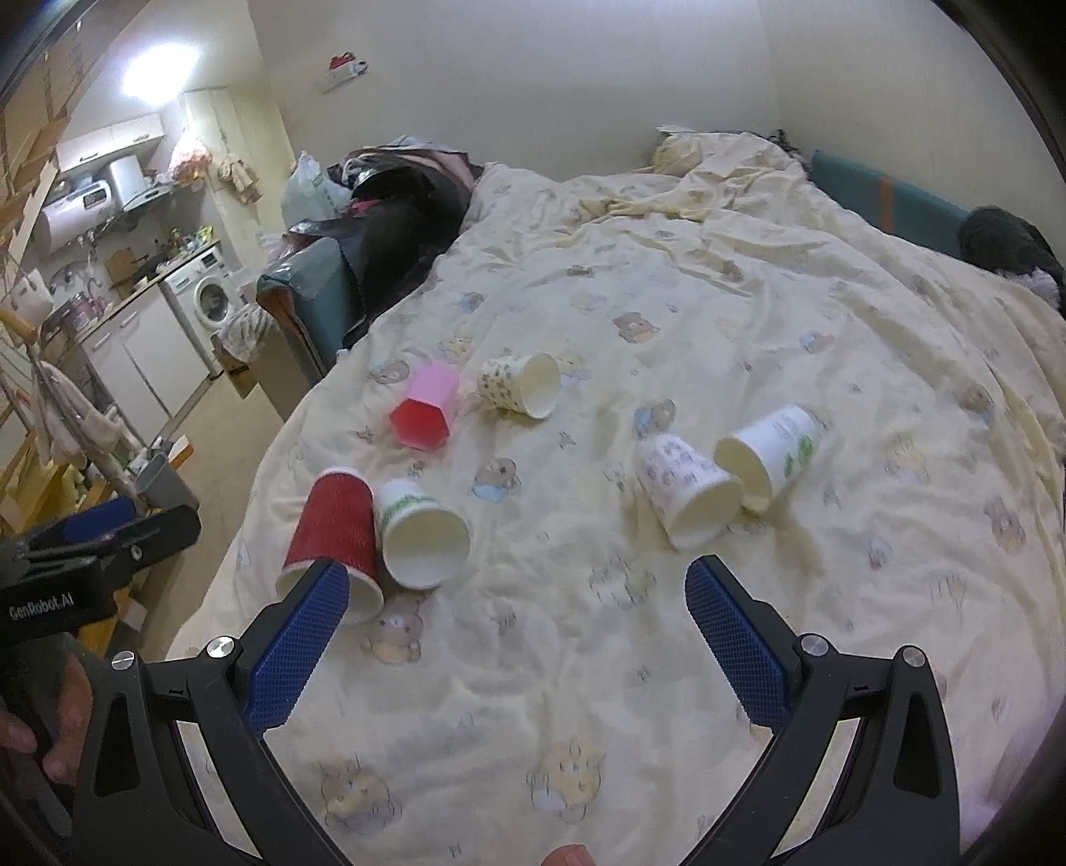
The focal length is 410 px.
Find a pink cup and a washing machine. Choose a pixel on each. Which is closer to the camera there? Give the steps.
Pink cup: at (424, 419), depth ≈ 41.7 cm
Washing machine: at (201, 290), depth ≈ 200.3 cm
Comparison: 41.7 < 200.3
Closer to the camera: pink cup
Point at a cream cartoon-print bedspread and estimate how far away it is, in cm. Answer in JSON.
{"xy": [534, 705], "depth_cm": 23.0}
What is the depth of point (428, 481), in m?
0.402
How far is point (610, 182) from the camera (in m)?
1.089
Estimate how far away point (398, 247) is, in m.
0.831
